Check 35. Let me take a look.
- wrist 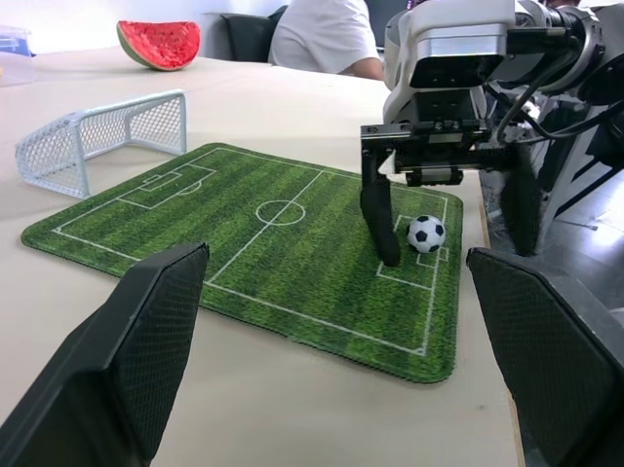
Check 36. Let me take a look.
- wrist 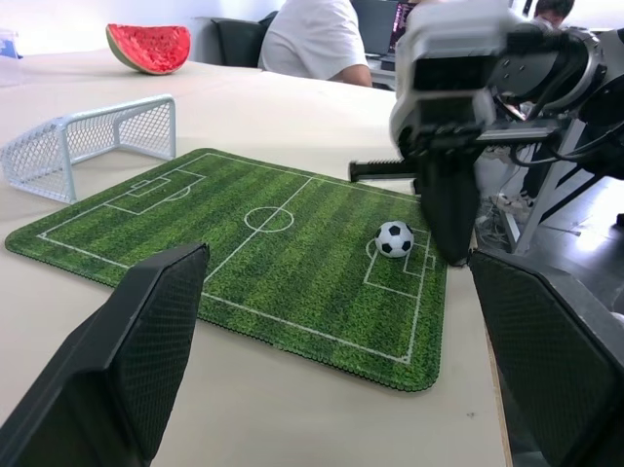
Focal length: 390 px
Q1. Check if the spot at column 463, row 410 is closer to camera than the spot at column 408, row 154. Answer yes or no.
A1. Yes.

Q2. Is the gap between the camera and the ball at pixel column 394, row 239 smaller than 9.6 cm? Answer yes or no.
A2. No.

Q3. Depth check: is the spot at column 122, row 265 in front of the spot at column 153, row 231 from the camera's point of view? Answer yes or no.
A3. Yes.

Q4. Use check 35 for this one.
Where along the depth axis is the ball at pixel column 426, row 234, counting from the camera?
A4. 23.6 cm.

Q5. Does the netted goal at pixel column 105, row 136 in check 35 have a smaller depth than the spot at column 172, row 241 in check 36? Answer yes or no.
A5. No.

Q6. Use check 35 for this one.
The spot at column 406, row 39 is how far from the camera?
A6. 20.3 cm.

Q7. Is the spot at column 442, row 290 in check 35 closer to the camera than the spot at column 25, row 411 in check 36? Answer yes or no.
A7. No.

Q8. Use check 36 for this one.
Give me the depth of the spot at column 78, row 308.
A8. 17.9 cm.

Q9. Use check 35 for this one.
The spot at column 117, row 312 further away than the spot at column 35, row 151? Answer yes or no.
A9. No.

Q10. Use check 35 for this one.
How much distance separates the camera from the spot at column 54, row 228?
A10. 22.5 cm.

